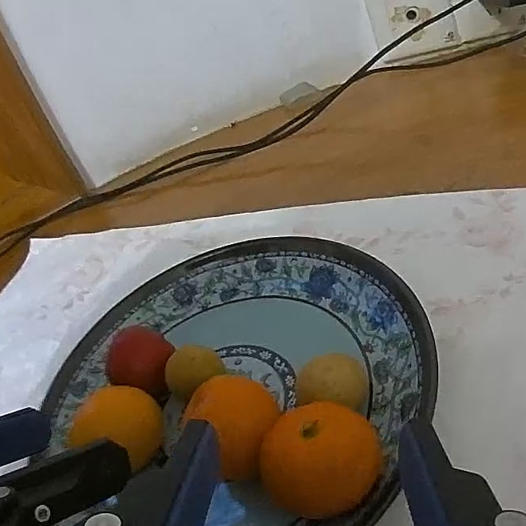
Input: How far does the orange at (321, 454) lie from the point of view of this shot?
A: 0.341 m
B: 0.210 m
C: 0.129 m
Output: C
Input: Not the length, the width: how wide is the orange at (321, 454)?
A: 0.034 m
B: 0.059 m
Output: A
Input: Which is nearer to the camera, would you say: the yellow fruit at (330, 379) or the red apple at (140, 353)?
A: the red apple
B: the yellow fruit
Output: B
